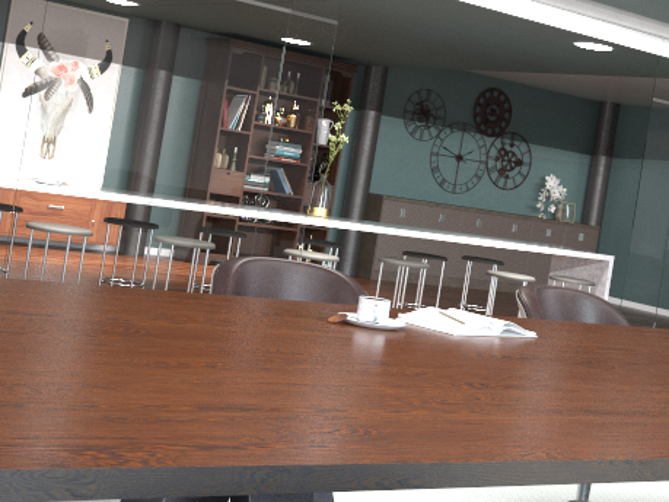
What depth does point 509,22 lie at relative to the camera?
24.9 ft

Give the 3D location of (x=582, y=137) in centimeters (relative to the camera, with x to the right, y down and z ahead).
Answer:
(279, -127, 1436)

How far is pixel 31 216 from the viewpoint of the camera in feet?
16.6

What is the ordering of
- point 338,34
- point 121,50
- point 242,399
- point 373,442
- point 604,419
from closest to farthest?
1. point 373,442
2. point 242,399
3. point 604,419
4. point 121,50
5. point 338,34

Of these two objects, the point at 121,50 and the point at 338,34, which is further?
the point at 338,34

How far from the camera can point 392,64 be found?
11.9 m

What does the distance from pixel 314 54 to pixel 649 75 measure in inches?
168

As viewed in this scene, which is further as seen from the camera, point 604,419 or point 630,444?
point 604,419

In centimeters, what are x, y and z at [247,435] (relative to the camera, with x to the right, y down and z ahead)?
(-10, 20, 148)

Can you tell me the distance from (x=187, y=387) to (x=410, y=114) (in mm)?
11474

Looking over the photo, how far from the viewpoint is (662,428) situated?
192 centimetres

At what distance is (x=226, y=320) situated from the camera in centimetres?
245

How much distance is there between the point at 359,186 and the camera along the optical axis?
1256 cm

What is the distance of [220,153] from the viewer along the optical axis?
5.43m

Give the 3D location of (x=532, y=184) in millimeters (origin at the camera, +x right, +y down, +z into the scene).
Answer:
(2170, -723, 14049)

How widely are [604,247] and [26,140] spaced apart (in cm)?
1030

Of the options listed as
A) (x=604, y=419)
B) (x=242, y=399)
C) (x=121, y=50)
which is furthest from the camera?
(x=121, y=50)

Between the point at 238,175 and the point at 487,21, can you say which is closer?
the point at 238,175

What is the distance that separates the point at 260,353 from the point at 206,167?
3369mm

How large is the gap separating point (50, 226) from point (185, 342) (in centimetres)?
311

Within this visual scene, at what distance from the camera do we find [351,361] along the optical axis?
2.16 m

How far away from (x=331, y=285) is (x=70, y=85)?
2085 mm

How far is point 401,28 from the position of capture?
8841 mm
